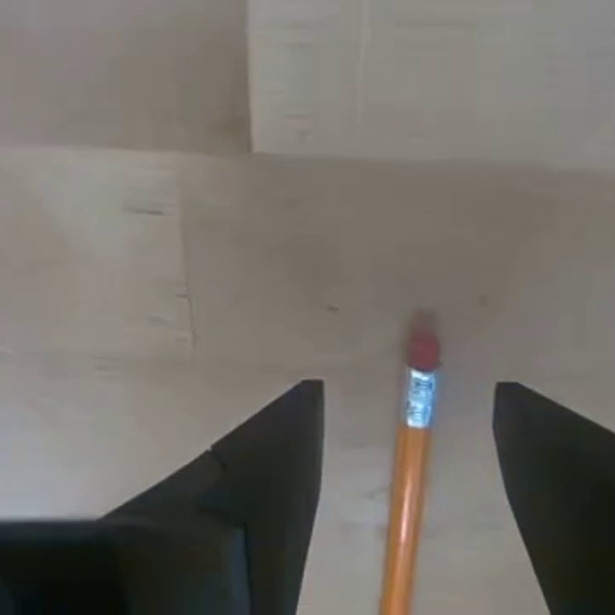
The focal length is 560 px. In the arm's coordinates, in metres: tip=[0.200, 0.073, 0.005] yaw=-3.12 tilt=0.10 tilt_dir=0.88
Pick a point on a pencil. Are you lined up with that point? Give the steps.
Pencil: at (409, 487)
Where the gripper would land: (418, 380)
Offset right in the image ≈ -0.001 m
Offset up in the image ≈ -0.026 m
Image right, in the arm's axes = (cos(yaw), sin(yaw)) = (cos(-3.12), sin(-3.12)) = (-1.000, -0.022)
Image up, in the arm's axes = (-sin(yaw), cos(yaw)) = (0.022, -1.000)
Move = offset right × image right + offset up × image up = -0.001 × (-1.000, -0.022) + (-0.026) × (0.022, -1.000) = (0.000, 0.026) m
New position = tip + move = (0.200, 0.073) + (0.000, 0.026) = (0.200, 0.099) m
Length of the move = √(0.000² + 0.026²) = 0.026 m
Lined up (within 0.02 m)? 0.026 ≥ 0.02, so no
